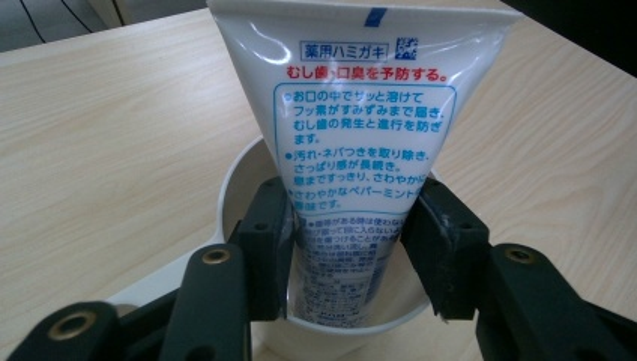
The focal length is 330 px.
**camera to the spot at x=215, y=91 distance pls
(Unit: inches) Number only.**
10.4

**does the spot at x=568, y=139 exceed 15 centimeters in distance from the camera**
Yes

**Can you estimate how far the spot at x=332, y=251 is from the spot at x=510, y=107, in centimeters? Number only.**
28.6

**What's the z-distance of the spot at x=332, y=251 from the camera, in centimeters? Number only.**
8.4

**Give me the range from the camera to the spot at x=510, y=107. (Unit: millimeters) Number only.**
296

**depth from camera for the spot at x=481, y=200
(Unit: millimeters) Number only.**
232

